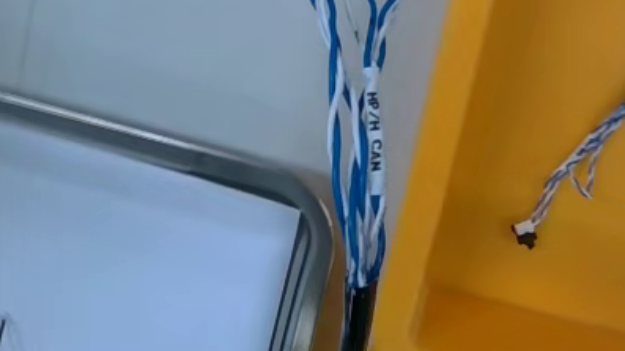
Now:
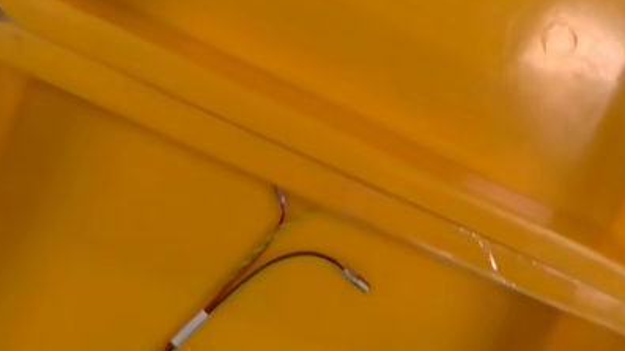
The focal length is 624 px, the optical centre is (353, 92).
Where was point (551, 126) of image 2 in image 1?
out of view
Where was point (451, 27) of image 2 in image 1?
out of view
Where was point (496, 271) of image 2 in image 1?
out of view
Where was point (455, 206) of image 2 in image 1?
out of view
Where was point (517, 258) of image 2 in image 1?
out of view
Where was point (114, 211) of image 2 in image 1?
out of view
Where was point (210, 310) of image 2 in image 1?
out of view
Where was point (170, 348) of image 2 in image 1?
out of view
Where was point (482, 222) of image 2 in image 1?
out of view
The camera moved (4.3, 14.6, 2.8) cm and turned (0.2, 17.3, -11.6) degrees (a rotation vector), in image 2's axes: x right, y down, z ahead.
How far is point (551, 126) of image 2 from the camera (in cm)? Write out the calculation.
In image 1: out of view, so can't triangulate
Depth ≈ 33.6 cm
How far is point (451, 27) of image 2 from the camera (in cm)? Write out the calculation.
In image 1: out of view, so can't triangulate
Depth ≈ 32.2 cm
